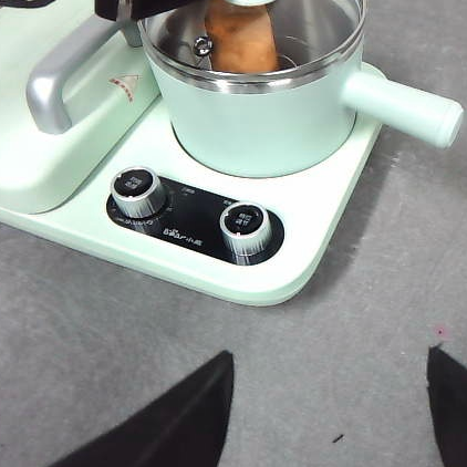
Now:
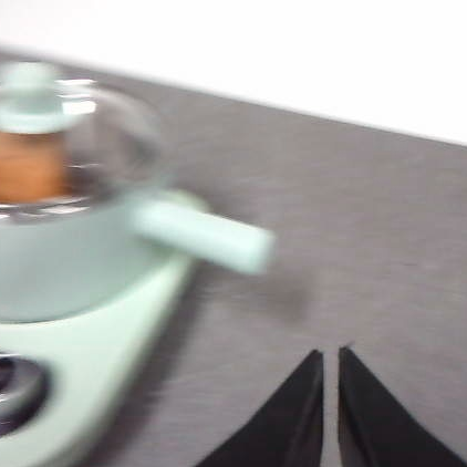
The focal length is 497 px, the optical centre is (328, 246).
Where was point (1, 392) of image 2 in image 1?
[245, 231]
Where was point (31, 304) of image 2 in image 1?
[259, 163]
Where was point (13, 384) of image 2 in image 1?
[252, 226]
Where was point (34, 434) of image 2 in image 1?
[272, 266]
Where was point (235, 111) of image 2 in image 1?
out of view
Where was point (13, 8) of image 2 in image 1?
out of view
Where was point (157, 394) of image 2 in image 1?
[351, 247]
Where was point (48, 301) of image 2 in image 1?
[272, 161]
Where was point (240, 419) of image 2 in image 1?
[422, 276]
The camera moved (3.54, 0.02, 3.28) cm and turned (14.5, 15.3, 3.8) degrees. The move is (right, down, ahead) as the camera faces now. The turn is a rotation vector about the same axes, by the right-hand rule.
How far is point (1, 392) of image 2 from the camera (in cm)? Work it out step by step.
In image 1: (245, 231)
Lens distortion: small
Without the rotation = (245, 231) rotated by (-14.5, -15.3, -3.8) degrees = (97, 375)
Parallax in x = 97 - 1 = 96 px
Pixels from centre = 97 - 328 = -231 px
Depth = (focal length * move right - pixels from centre * move ahead) / parallax = (497 * 3.54 - (-231) * 3.28) / 96 = (1759.38 - (-757.68)) / 96 = 2517.06 / 96 = 26.2 cm
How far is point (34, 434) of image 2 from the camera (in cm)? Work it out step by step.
In image 1: (272, 266)
Lens distortion: small
Without the rotation = (272, 266) rotated by (-14.5, -15.3, -3.8) degrees = (129, 412)
Parallax in x = 129 - 34 = 95 px
Pixels from centre = 129 - 328 = -199 px
Depth = (focal length * move right - pixels from centre * move ahead) / parallax = (497 * 3.54 - (-199) * 3.28) / 95 = (1759.38 - (-652.72)) / 95 = 2412.1 / 95 = 25.4 cm
